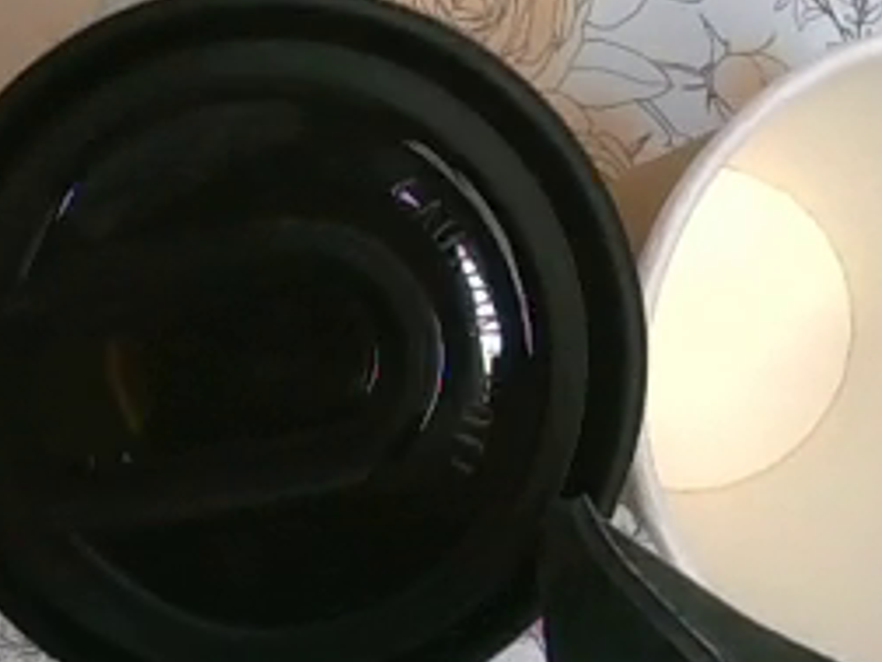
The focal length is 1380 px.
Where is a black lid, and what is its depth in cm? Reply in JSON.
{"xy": [274, 323], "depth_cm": 15.9}
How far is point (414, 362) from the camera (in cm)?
15.8
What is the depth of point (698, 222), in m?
0.259
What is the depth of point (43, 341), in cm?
16.0
